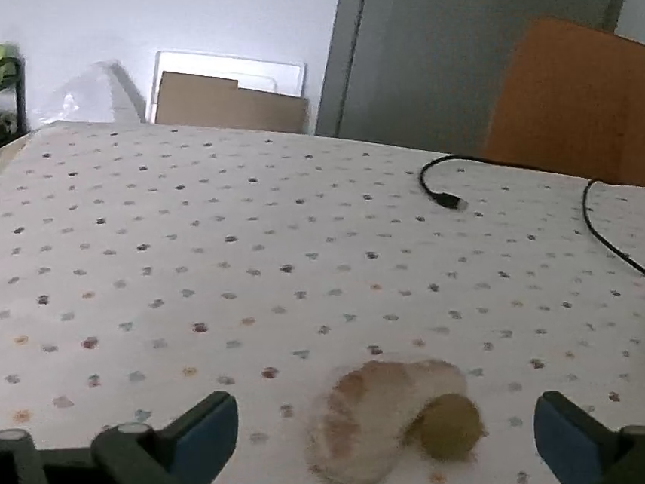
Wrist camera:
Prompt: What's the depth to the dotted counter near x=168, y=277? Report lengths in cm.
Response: Close to 29.3 cm.

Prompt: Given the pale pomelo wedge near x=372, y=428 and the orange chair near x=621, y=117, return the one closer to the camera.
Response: It looks like the pale pomelo wedge is nearer.

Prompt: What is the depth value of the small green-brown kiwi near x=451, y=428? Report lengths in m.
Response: I'd say 0.223 m.

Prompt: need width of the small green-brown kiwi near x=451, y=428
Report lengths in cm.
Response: Something like 2.8 cm.

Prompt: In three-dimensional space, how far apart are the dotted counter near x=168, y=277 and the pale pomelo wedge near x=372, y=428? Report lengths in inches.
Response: Somewhere around 5.9 in.

